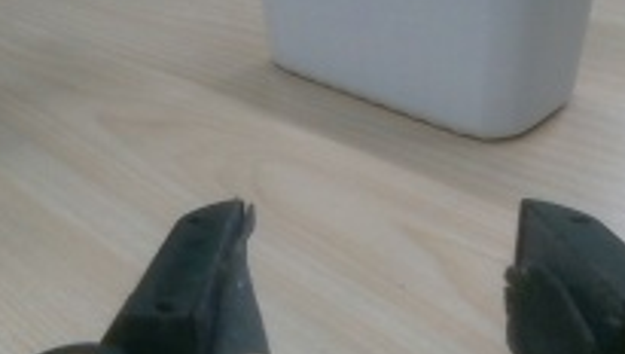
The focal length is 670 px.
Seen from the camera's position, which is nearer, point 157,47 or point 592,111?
point 592,111

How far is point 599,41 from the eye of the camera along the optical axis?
33.9 cm

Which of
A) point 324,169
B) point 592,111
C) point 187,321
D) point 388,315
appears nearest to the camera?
point 187,321

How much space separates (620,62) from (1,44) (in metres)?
0.332

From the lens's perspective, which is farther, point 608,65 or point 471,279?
point 608,65

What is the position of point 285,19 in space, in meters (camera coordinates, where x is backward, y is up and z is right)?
(-0.307, 0.071, -0.012)

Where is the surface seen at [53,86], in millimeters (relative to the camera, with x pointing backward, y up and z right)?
(-330, 44, -127)

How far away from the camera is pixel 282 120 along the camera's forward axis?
28.7 cm

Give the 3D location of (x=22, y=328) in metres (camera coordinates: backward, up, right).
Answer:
(-0.191, -0.044, -0.084)

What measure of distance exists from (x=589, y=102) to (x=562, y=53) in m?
0.042

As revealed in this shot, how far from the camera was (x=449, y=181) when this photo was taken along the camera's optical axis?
239 mm

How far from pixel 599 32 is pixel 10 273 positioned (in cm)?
30.2

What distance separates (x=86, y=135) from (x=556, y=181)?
0.192 metres

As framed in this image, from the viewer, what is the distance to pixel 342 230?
219 millimetres

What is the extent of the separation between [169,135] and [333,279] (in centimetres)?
11.6

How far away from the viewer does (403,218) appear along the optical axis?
8.78 inches

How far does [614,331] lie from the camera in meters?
0.068

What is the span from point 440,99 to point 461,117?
0.45 inches

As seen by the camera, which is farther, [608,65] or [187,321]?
[608,65]

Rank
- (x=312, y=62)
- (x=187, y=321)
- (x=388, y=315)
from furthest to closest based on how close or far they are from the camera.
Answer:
1. (x=312, y=62)
2. (x=388, y=315)
3. (x=187, y=321)

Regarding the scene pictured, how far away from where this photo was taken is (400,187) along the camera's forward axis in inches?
9.39

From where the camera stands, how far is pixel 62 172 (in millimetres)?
262

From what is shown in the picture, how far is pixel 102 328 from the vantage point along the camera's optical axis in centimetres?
18.9
